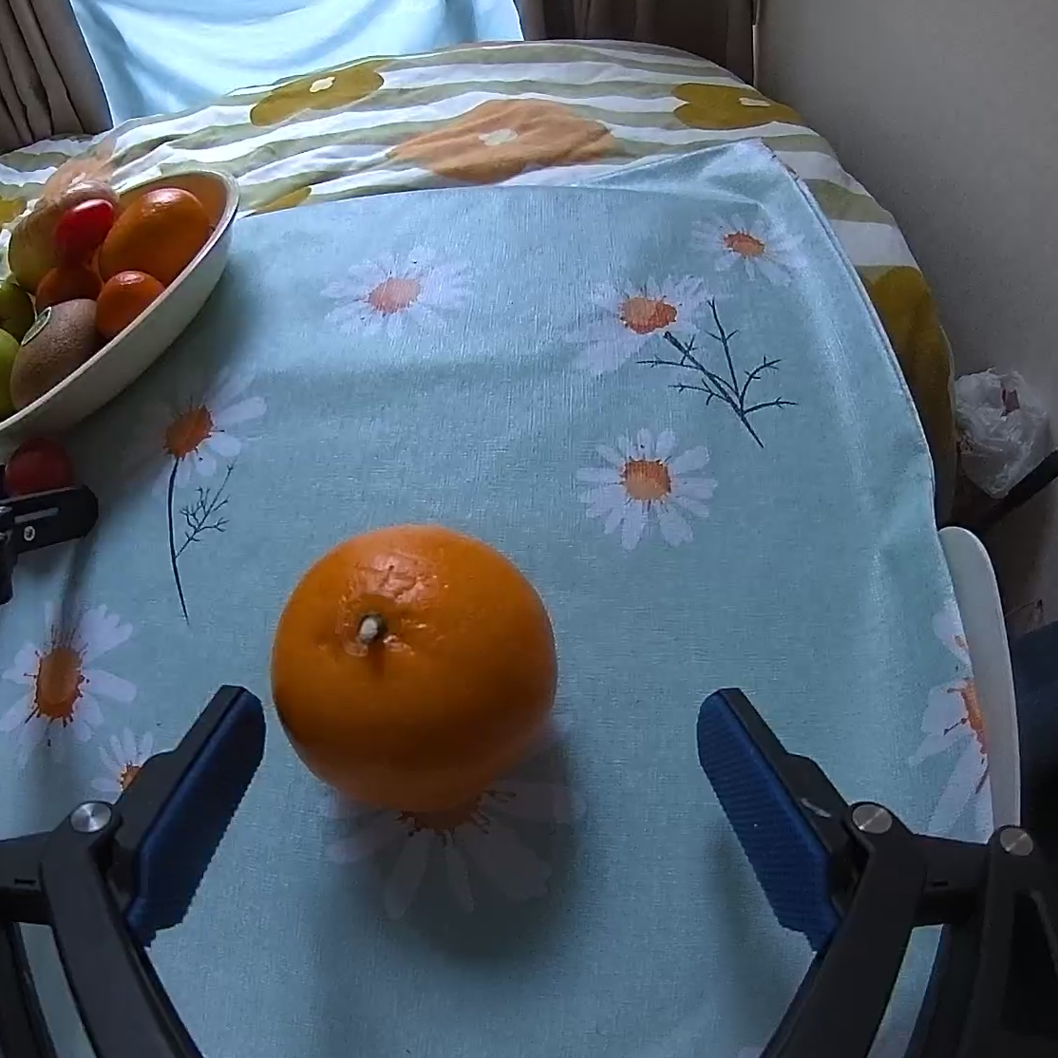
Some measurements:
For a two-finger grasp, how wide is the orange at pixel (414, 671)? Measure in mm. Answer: 55 mm.
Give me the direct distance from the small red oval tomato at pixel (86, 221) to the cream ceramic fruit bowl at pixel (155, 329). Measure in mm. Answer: 90 mm.
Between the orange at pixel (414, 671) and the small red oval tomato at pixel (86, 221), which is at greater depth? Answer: The small red oval tomato.
